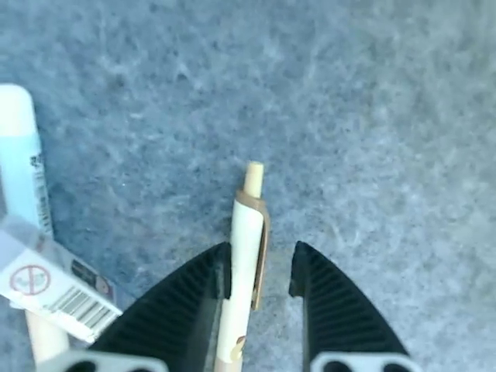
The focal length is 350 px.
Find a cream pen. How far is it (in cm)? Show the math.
Position in the image: (246, 233)
Endpoints: (231, 266), (263, 269)
Apparent span = sqrt((263 - 231)^2 + (269 - 266)^2) = 32 px
Physical span: about 1.1 cm
Depth = focal length * physical span / apparent span = 350 * 1.1 / 32 = 12.0 cm
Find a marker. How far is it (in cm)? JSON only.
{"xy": [22, 166], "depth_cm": 10.9}
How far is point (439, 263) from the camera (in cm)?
13.3
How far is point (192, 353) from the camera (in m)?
0.09
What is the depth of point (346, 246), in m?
0.13
